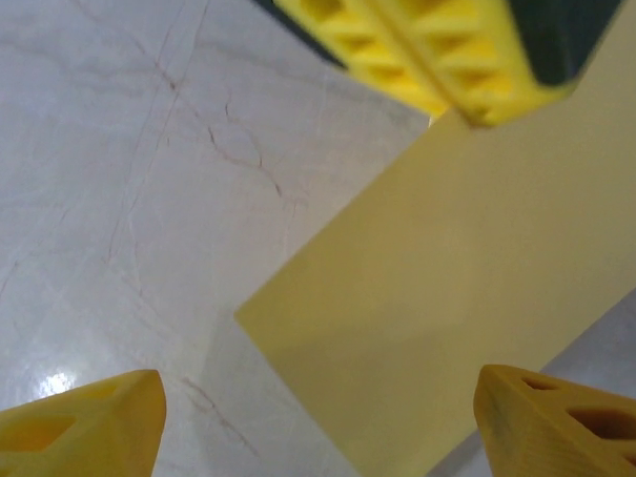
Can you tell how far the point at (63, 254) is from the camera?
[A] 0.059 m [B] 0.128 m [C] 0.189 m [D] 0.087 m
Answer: B
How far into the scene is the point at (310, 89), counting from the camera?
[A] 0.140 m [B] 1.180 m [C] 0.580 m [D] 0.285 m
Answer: A
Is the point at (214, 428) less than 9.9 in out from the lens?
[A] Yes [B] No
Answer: A
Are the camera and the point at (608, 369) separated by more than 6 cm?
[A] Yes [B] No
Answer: A
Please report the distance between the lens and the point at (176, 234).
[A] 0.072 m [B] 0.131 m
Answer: B
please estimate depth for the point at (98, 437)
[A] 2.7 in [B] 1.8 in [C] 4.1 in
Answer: A
